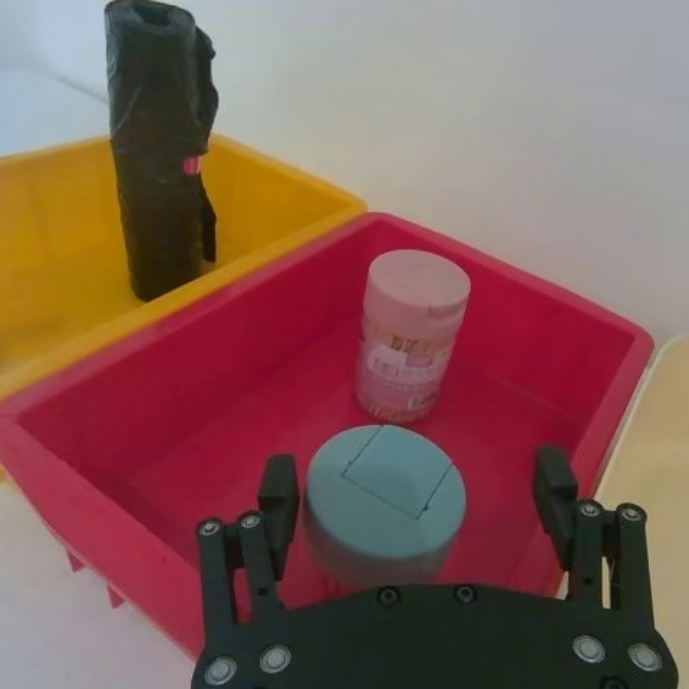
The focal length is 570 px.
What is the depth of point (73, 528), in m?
0.162
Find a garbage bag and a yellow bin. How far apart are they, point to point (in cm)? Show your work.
Garbage bag: at (158, 53), depth ≈ 26.2 cm
Yellow bin: at (32, 293), depth ≈ 33.7 cm
Offset across the image ≈ 15.1 cm
Depth offset = 33.7 − 26.2 = 7.5 cm
Distance = √(offset across the image² + depth offset²) = √(15.1² + 7.5²) = 16.9 cm
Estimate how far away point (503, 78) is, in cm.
35.9
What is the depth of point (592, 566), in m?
0.138
